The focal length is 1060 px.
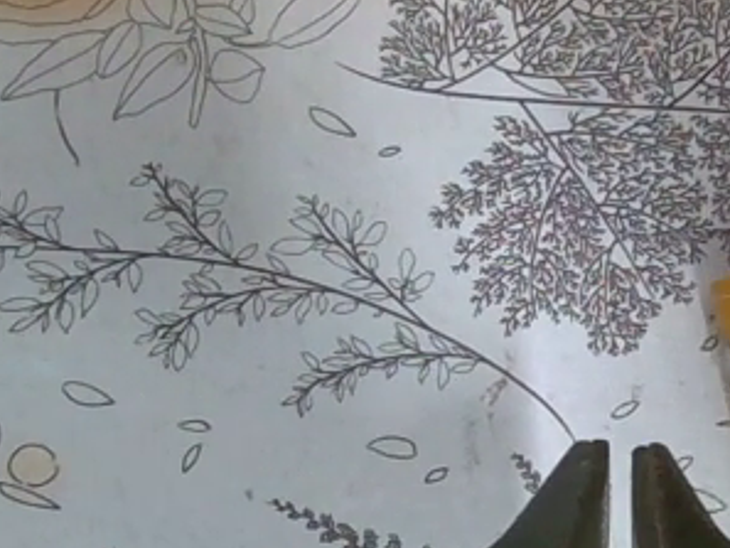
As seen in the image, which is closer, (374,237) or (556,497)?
(556,497)

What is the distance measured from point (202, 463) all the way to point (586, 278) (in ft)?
0.25

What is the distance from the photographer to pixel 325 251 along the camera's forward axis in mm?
196

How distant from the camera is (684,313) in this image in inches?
7.73

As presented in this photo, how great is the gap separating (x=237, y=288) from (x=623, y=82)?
81 mm

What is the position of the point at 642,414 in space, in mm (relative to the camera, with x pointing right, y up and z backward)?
(52, -26, -194)

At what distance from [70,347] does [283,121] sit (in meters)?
0.05

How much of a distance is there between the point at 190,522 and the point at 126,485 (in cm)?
1.2

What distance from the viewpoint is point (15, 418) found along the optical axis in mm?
192

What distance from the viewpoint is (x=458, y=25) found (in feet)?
0.66

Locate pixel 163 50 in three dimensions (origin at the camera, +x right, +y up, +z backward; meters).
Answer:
(-0.033, 0.038, -0.198)

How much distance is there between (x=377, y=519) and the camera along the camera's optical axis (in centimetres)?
19.2

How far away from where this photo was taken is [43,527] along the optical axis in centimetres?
19.1

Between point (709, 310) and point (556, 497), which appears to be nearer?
point (556, 497)

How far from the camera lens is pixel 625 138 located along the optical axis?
0.20 m

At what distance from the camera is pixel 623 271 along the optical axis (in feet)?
0.65

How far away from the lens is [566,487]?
0.12 m

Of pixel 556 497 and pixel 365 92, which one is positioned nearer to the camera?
pixel 556 497

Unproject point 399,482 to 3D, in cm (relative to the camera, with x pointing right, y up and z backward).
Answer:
(0.7, -3.7, -19.2)

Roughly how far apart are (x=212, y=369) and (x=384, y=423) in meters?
0.03

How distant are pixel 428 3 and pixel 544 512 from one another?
0.12 meters
